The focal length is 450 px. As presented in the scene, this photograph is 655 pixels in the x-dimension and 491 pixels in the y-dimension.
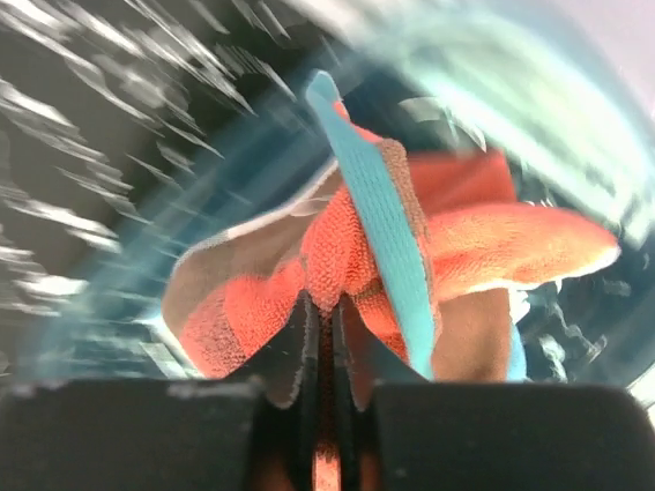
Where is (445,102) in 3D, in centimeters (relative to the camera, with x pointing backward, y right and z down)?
(-29.8, 7.8, -9.5)

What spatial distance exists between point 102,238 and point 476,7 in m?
0.304

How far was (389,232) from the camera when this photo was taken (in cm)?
13.8

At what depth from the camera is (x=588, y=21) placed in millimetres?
280

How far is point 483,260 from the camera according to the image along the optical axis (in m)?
0.176

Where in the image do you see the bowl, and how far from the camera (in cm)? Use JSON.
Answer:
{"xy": [558, 89], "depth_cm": 29.0}

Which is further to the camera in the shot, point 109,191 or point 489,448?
point 109,191

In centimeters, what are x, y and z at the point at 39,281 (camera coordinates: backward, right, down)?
(-34.5, -22.0, 2.7)

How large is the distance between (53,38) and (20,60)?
29mm

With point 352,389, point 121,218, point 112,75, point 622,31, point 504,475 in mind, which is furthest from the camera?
point 121,218

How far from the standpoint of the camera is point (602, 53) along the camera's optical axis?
28.3 cm

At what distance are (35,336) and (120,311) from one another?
7.6 cm

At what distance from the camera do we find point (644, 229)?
305 mm

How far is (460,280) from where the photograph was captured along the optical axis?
17.8 cm

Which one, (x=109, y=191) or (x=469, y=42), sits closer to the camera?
(x=469, y=42)

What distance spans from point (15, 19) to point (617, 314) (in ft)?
1.535

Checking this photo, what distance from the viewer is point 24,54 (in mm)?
311

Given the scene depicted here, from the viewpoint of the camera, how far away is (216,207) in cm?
32.4
